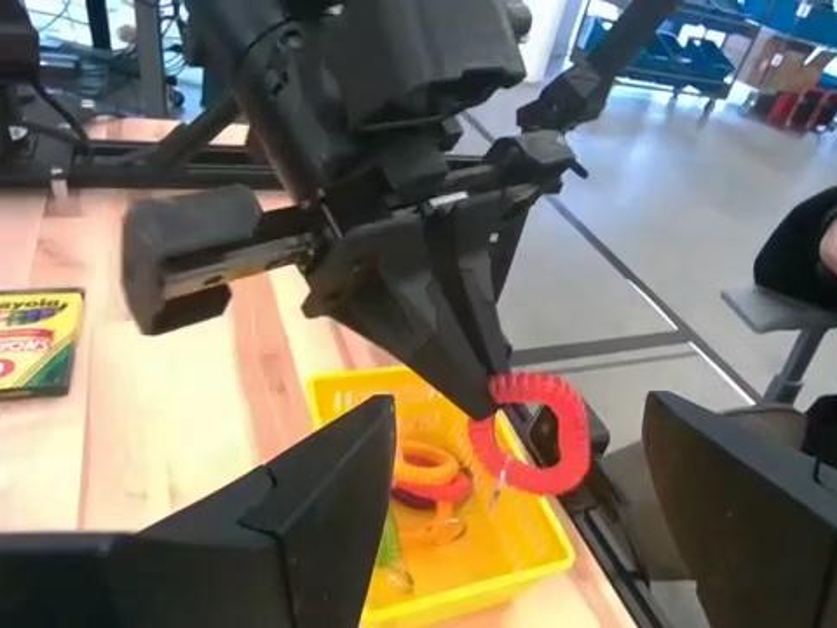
### Estimate how much forward motion is left before the fingertips draw even with the basket seen at [459, 557].
Approximately 16.4 centimetres.

### How much left-right adjustment before the fingers are lined up with the basket seen at [459, 557]?
2.1 centimetres to the left.

